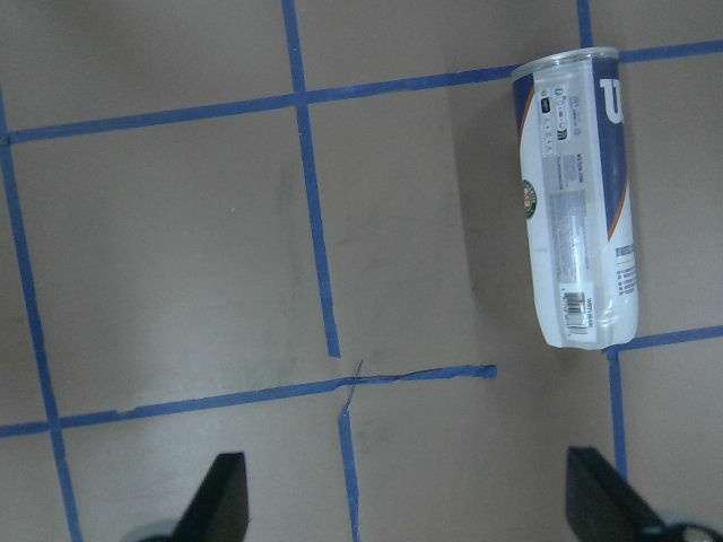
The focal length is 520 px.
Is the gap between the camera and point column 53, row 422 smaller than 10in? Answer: no
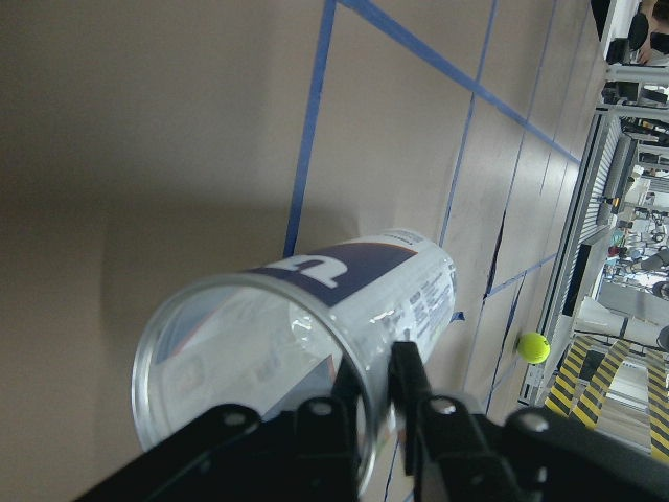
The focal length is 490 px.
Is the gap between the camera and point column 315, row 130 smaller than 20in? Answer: yes
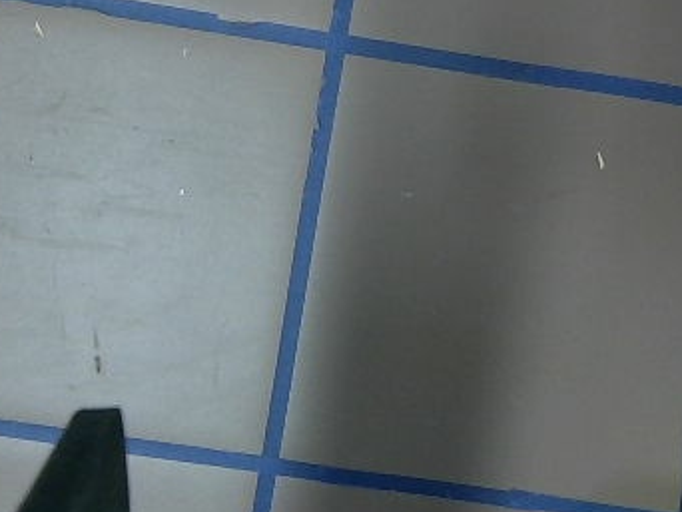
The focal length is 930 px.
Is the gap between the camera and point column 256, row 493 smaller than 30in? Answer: yes
